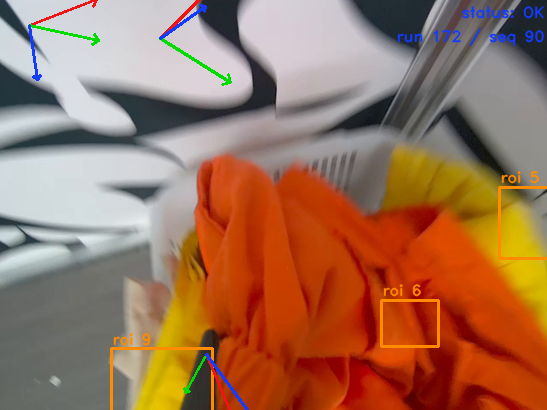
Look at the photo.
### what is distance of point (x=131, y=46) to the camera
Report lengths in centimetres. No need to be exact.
20

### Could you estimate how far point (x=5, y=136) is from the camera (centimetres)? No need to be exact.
22

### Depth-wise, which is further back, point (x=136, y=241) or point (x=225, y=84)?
point (x=136, y=241)

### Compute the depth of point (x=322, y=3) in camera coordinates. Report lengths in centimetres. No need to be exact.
22

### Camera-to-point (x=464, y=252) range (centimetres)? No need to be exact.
21

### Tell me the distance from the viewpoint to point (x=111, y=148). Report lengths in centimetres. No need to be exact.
26

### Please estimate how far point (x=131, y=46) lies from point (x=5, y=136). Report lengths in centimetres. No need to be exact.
13

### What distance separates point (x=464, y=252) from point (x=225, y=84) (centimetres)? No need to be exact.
22

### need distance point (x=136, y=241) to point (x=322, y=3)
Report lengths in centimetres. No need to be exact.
33

